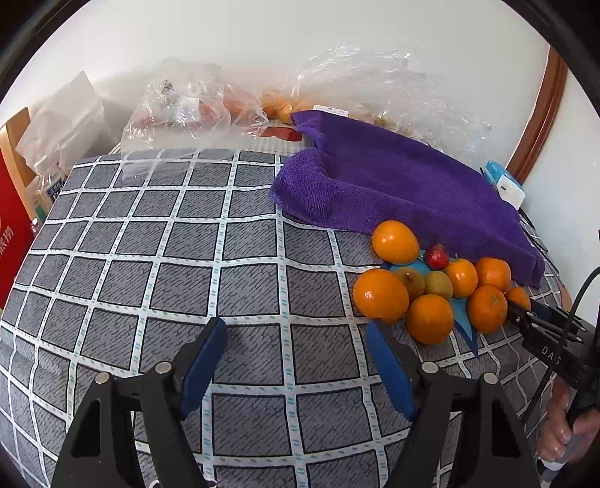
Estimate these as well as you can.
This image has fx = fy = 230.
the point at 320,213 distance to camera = 17.5 centimetres.
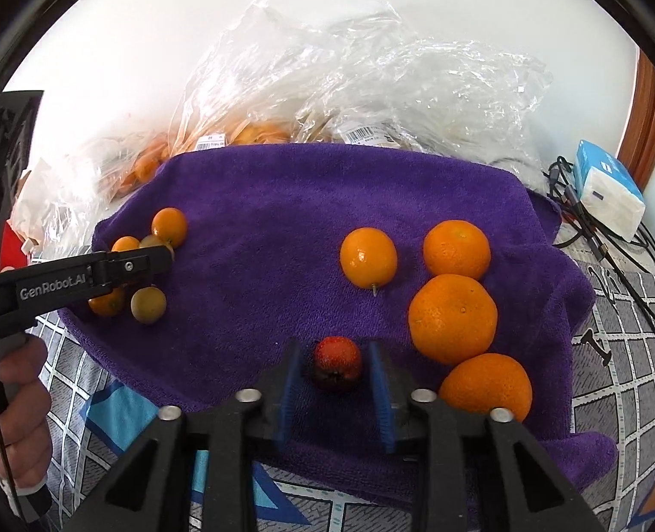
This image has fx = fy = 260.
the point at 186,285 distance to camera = 16.3 centimetres.
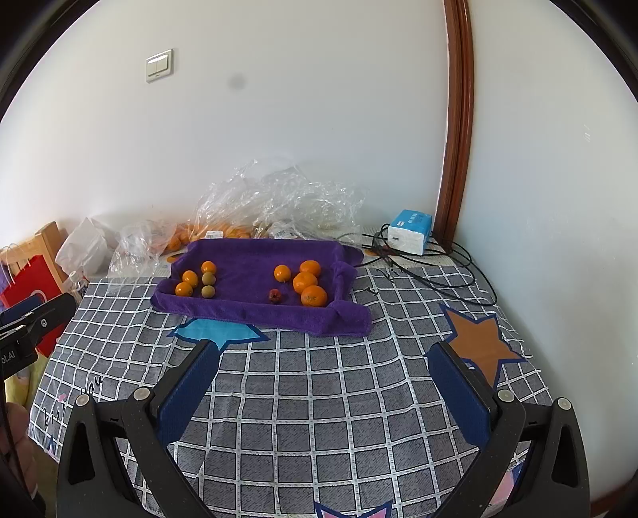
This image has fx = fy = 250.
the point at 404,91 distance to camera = 48.8 centimetres.
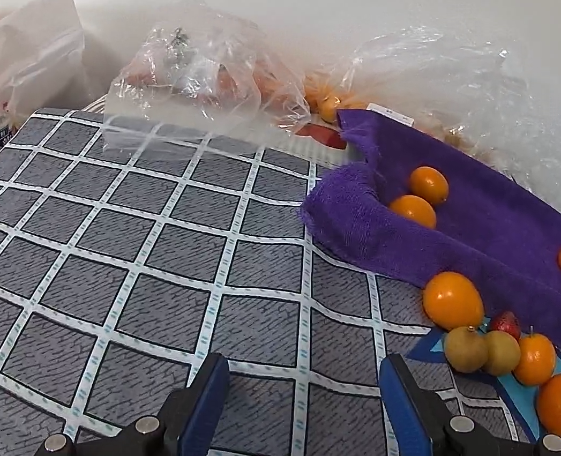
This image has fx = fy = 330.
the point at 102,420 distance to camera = 9.2 centimetres.
